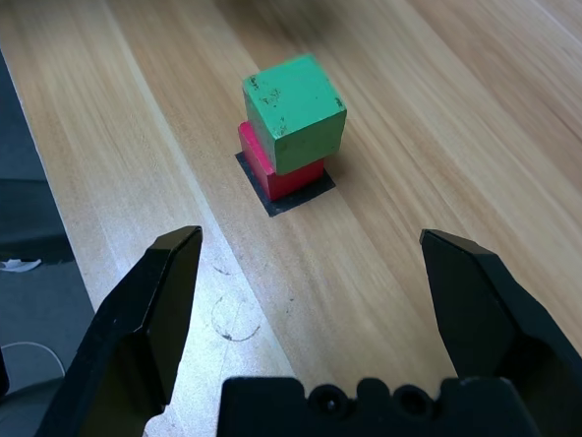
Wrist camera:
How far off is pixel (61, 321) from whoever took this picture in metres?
Estimated at 0.92 m.
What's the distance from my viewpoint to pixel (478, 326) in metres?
Around 0.09 m.
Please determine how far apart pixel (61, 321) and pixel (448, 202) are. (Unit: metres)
They're about 0.97 m apart.
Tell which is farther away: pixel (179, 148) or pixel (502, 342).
Pixel (179, 148) sits farther back.
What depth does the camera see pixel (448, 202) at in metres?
The camera is 0.25 m from pixel (448, 202).
